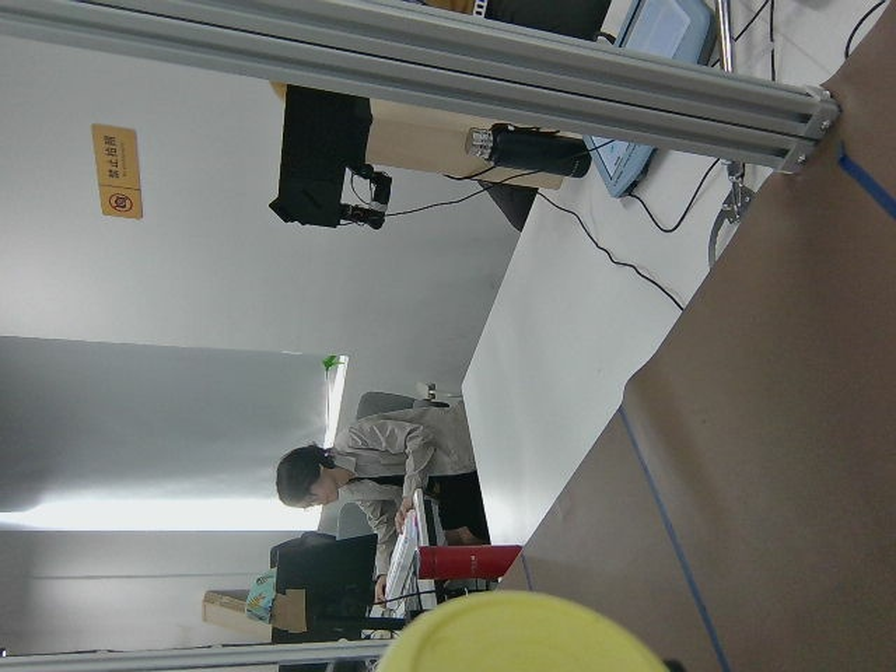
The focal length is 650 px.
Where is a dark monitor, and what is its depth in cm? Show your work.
Pixel: (310, 122)
Endpoints: (282, 152), (361, 163)
Apparent size = √((361 - 282)² + (163 - 152)²) = 80 px
Physical size ≈ 14.3 cm
Depth = focal length × physical size / apparent size = 650 × 14.3 / 80 = 116.2 cm
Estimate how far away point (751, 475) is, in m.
0.604
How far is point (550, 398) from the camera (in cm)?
127.8
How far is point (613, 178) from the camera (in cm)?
103.4
